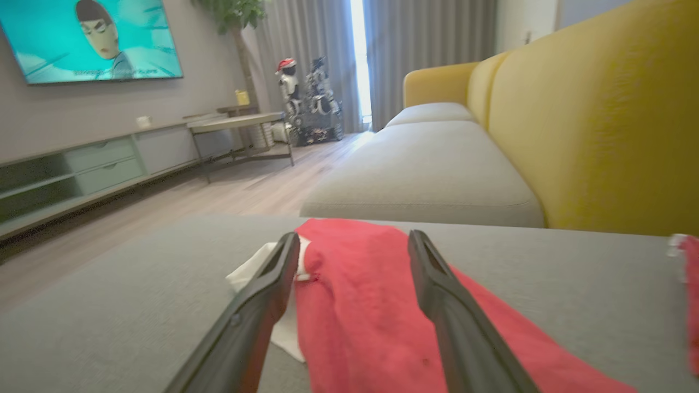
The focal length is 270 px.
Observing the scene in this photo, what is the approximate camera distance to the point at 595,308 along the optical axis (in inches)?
8.87

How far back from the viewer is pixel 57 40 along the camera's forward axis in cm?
165.9

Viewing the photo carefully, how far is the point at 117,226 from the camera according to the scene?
5.310 ft

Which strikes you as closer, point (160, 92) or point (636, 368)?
point (636, 368)

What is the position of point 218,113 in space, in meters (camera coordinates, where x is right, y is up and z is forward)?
(-1.415, 1.134, 2.883)

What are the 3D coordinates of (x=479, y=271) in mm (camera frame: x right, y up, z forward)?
(139, -57, 287)

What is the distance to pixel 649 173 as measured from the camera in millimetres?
396

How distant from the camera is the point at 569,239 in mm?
335

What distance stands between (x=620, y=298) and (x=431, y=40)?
3.681m

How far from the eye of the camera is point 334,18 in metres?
3.337

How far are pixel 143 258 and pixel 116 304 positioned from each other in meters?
0.111

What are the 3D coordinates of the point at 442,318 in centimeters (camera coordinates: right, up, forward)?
(2.5, -2.7, 7.2)

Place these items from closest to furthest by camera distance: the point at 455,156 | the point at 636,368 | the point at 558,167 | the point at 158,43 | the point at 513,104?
the point at 636,368
the point at 558,167
the point at 455,156
the point at 513,104
the point at 158,43

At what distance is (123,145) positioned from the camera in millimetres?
1884

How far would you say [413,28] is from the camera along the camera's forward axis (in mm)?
3124

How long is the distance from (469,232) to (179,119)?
3070mm

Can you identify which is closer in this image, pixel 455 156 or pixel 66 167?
pixel 455 156

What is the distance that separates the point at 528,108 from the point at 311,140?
2.911 m

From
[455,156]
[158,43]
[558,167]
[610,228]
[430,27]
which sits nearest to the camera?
[610,228]

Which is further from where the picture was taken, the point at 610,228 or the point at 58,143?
the point at 58,143

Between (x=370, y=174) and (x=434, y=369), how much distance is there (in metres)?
0.598

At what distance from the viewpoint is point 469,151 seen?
0.836m

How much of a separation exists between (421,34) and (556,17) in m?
2.148
